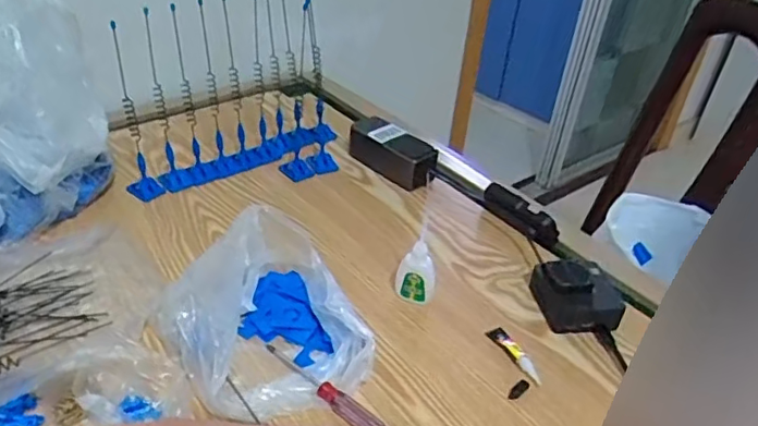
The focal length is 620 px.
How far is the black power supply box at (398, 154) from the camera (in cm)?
85.6
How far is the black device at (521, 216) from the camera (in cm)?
77.2
